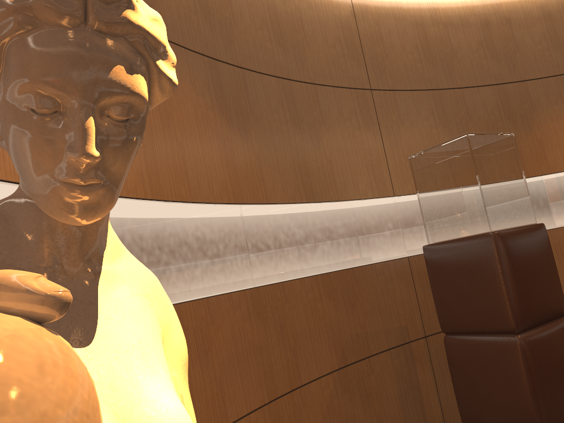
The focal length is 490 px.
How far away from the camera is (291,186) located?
8.79 feet

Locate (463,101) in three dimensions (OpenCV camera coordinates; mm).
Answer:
(1348, -820, 3627)

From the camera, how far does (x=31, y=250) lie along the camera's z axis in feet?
1.59

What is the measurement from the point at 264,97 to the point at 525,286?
1.63 meters

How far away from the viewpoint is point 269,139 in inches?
104

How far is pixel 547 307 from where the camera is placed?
93.9 inches

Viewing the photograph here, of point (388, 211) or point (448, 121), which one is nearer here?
point (388, 211)

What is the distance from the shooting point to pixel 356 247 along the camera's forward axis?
294cm

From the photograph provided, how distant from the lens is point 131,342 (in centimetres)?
51

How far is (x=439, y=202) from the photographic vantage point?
259 cm

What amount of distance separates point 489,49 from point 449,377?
245 cm

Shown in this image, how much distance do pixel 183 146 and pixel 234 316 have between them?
2.54 ft

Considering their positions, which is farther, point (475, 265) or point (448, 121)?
point (448, 121)

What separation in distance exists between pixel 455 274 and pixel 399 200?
843 millimetres

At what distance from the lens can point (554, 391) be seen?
2267 mm

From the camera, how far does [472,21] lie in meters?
3.77

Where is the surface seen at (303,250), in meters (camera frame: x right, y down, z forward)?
(0.11, 0.21, 2.64)

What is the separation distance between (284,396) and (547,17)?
3.53 meters

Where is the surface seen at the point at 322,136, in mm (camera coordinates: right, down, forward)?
(245, -452, 2958)

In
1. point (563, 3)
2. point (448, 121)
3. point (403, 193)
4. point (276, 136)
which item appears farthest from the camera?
point (563, 3)

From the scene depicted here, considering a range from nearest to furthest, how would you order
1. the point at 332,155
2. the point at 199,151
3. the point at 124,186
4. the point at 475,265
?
the point at 124,186 < the point at 199,151 < the point at 475,265 < the point at 332,155

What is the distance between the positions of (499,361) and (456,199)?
807 millimetres

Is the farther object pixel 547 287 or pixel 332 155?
pixel 332 155
